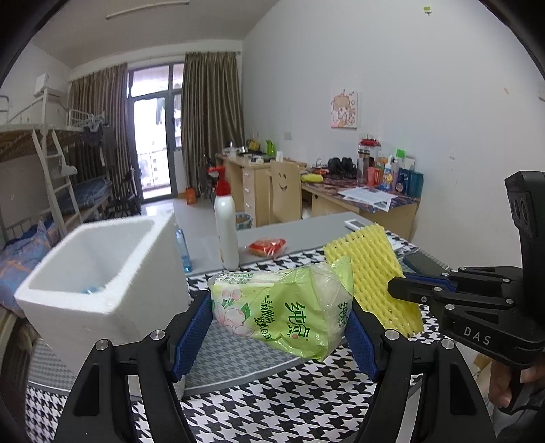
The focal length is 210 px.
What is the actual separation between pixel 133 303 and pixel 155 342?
0.08 m

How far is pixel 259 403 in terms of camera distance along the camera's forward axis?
181 millimetres

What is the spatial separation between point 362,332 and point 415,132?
51.64 inches

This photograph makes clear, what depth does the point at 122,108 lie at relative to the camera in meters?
2.33

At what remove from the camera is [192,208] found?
298.9 centimetres

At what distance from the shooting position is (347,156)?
1473 mm

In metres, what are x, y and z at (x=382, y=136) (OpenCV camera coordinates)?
(0.706, -0.665, 1.138)

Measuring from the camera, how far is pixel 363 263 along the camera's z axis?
0.18m

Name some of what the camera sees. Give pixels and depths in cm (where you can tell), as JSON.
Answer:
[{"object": "red packet", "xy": [267, 245], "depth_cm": 45.4}, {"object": "green tissue pack", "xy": [283, 306], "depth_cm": 9.5}, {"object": "white foam box", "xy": [102, 289]}]

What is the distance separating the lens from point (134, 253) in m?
0.16

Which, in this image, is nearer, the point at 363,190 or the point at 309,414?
the point at 309,414

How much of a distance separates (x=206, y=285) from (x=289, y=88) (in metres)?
2.35

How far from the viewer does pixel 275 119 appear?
236.2 cm

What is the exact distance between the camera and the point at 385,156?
115.9cm

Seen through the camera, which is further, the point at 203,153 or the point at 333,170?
the point at 203,153

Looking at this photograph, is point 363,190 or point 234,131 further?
point 234,131

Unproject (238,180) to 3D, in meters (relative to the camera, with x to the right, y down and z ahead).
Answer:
(-0.460, -0.716, 2.548)

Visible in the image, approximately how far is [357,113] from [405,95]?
1.422ft
